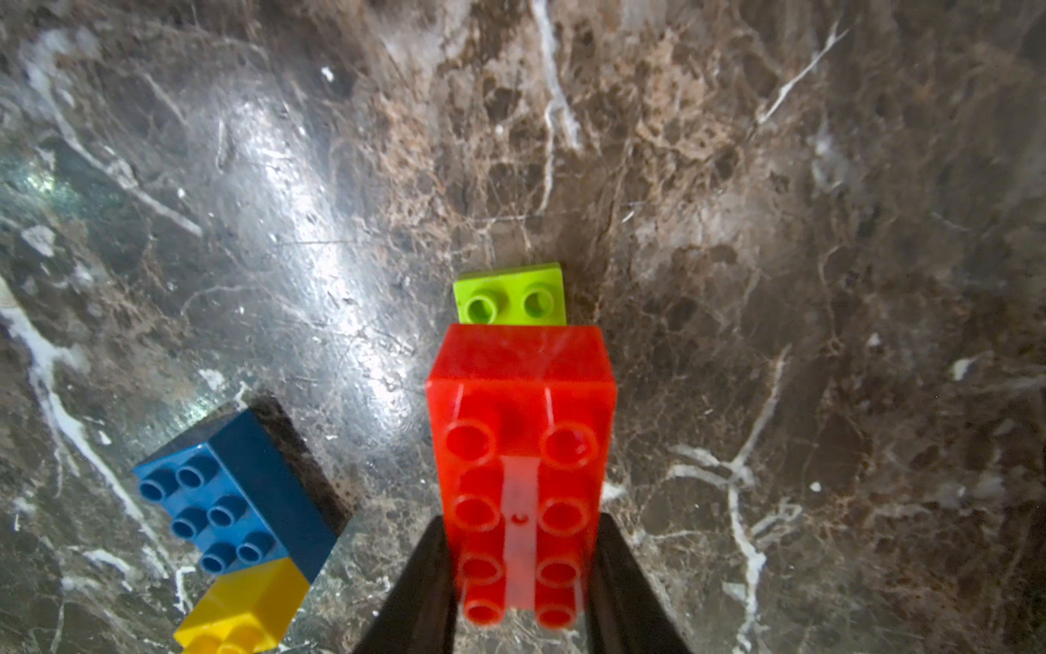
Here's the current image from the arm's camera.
<question>To touch the long red studded plastic brick located at [521, 391], would the camera have to travel farther than the lime-green brick located at [513, 296] is from it?</question>
<answer>no</answer>
<question>Sorting items by how far they are from the camera, farthest first, does the lime-green brick located at [513, 296] come after the long red studded plastic brick located at [521, 391]?</question>
<answer>no</answer>
